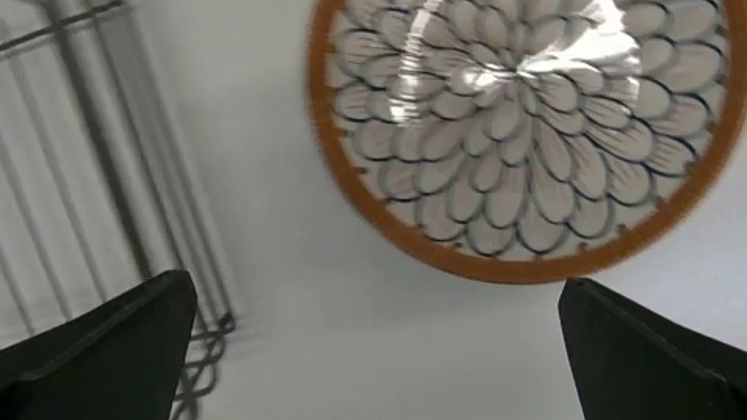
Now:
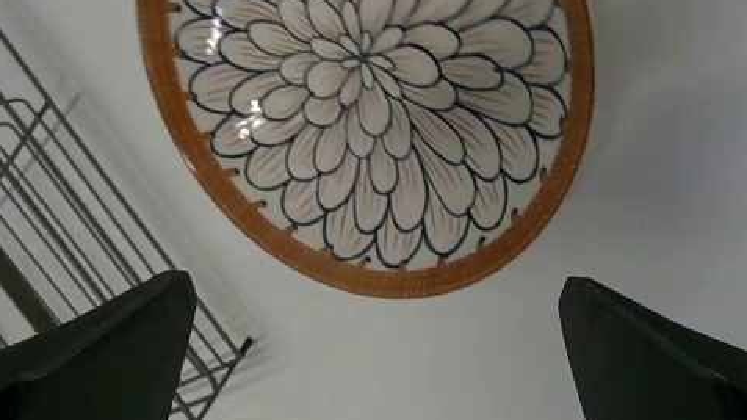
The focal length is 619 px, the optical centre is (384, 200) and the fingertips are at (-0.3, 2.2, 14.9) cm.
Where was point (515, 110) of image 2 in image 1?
[633, 150]
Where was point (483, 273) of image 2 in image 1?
[585, 270]
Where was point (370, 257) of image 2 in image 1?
[461, 243]
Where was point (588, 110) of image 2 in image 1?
[723, 158]
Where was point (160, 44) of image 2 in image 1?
out of view
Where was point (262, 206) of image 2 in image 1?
[361, 173]
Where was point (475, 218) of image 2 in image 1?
[574, 227]
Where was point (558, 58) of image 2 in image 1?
[698, 119]
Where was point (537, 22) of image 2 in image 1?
[686, 90]
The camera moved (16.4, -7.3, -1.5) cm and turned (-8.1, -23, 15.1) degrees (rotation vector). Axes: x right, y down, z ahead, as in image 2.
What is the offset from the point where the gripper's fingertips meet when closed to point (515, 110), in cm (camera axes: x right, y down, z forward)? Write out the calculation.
In image 1: (633, 150)
Lens distortion: small
Corrected for the turn = (633, 150) rotated by (8.1, 23, -15.1) degrees = (968, -96)
Disparity in x = 968 - 515 = 453 px
Pixels from centre = 968 - 384 = 584 px
Depth = (focal length * move right - pixels from centre * move ahead) / disparity = (619 * 16.4 - 584 * (-1.5)) / 453 = (10151.6 - (-876)) / 453 = 11027.6 / 453 = 24.3 cm
Right of the camera = (x - centre x) * depth / focal length = (515 - 384) * 24.3 / 619 = 5.1 cm
Down from the camera = (y - centre y) * depth / focal length = (110 - 200) * 24.3 / 619 = -3.5 cm
From the fingertips = (right, down, depth) - fingertips = (5.1, -3.5, 24.3) - (-0.3, 2.2, 14.9) = (5.4, -5.7, 9.4) cm
If I closed now, would that point be between the fingertips? no
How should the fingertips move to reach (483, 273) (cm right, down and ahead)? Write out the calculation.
In image 1: (585, 270)
Lens distortion: small
Corrected for the turn = (585, 270) rotated by (8.1, 23, -15.1) degrees = (922, 81)
Disparity in x = 922 - 483 = 439 px
Pixels from centre = 922 - 384 = 538 px
Depth = (focal length * move right - pixels from centre * move ahead) / disparity = (619 * 16.4 - 538 * (-1.5)) / 439 = (10151.6 - (-807)) / 439 = 10958.6 / 439 = 25.0 cm
Right of the camera = (x - centre x) * depth / focal length = (483 - 384) * 25.0 / 619 = 4.0 cm
Down from the camera = (y - centre y) * depth / focal length = (273 - 200) * 25.0 / 619 = 2.9 cm
From the fingertips = (right, down, depth) - fingertips = (4.0, 2.9, 25.0) - (-0.3, 2.2, 14.9) = (4.3, 0.7, 10.1) cm
If I closed now, would that point be between the fingertips? no
